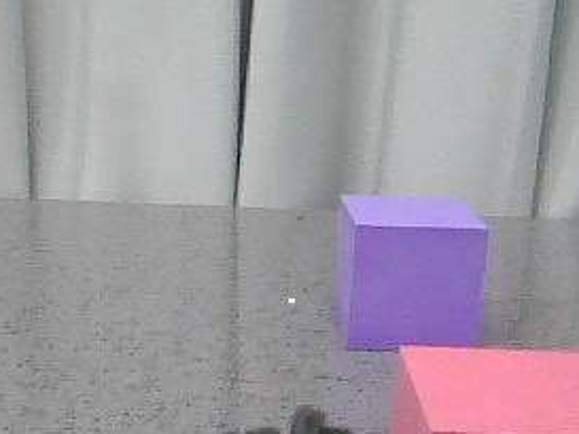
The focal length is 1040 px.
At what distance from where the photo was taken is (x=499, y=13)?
2.292 feet

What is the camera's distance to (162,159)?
72.3cm

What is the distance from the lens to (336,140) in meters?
0.736

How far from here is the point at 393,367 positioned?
45.9 centimetres

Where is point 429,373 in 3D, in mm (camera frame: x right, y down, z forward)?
(40, 45, 296)

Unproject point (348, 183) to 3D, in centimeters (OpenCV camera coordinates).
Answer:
(4.3, -2.4, 74.6)

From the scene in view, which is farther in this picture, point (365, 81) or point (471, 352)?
point (365, 81)

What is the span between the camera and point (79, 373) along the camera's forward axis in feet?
1.426

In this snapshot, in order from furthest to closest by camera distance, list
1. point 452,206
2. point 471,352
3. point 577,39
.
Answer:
1. point 577,39
2. point 452,206
3. point 471,352

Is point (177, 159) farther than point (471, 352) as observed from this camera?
Yes

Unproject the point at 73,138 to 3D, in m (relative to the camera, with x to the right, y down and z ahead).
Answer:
(-0.149, -0.054, 0.719)

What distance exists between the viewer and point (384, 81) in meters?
0.719

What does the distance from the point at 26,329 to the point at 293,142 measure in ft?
0.947

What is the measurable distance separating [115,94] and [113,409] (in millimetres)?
350

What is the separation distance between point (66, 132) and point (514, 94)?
307mm

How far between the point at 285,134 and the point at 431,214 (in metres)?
0.251

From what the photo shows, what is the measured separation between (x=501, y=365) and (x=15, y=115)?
485 mm

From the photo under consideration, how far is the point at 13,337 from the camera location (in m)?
0.471

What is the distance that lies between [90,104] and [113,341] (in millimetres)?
281

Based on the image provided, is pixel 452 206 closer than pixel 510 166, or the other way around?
pixel 452 206

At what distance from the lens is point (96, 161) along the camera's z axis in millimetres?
723

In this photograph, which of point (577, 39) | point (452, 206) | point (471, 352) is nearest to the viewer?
point (471, 352)

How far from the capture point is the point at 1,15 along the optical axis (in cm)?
68.8
